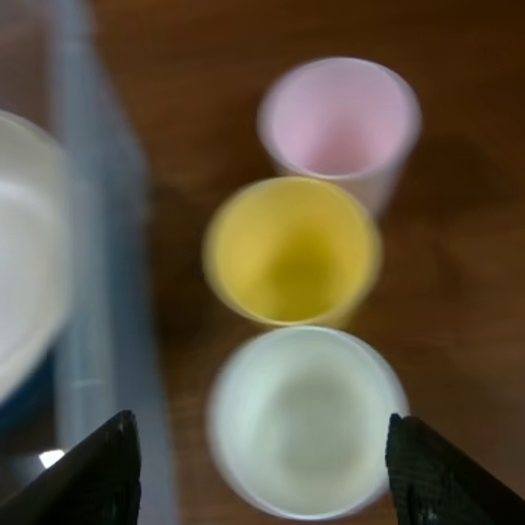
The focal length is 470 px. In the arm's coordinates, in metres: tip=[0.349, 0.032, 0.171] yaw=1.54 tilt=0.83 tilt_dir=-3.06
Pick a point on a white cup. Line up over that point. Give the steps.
White cup: at (306, 394)
Going straight down, the gripper lands at: (316, 451)
Error right in the picture ≈ -0.004 m
Error up in the picture ≈ 0.029 m
Picture right, in the arm's axes = (cos(yaw), sin(yaw)) = (cos(1.54), sin(1.54)) = (0.031, 1.000)
Picture up, in the arm's axes = (-sin(yaw), cos(yaw)) = (-1.000, 0.031)
Move = error right · picture right + error up · picture up = -0.004 · (0.031, 1.000) + 0.029 · (-1.000, 0.031) = (-0.029, -0.003) m
New position = tip + move = (0.349, 0.032) + (-0.029, -0.003) = (0.320, 0.029) m
Distance to move = √((-0.029)² + (-0.003)²) = 0.029 m
Lined up before the move (within 0.02 m)? 0.029 ≥ 0.02, so no
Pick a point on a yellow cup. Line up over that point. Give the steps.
Yellow cup: at (290, 250)
Going straight down, the gripper lands at: (316, 451)
Error right in the picture ≈ -0.012 m
Error up in the picture ≈ 0.114 m
Picture right, in the arm's axes = (cos(yaw), sin(yaw)) = (cos(1.54), sin(1.54)) = (0.031, 1.000)
Picture up, in the arm's axes = (-sin(yaw), cos(yaw)) = (-1.000, 0.031)
Move = error right · picture right + error up · picture up = -0.012 · (0.031, 1.000) + 0.114 · (-1.000, 0.031) = (-0.114, -0.008) m
New position = tip + move = (0.349, 0.032) + (-0.114, -0.008) = (0.235, 0.024) m
Distance to move = √((-0.114)² + (-0.008)²) = 0.114 m
Lined up before the move (within 0.02 m)? 0.114 ≥ 0.02, so no
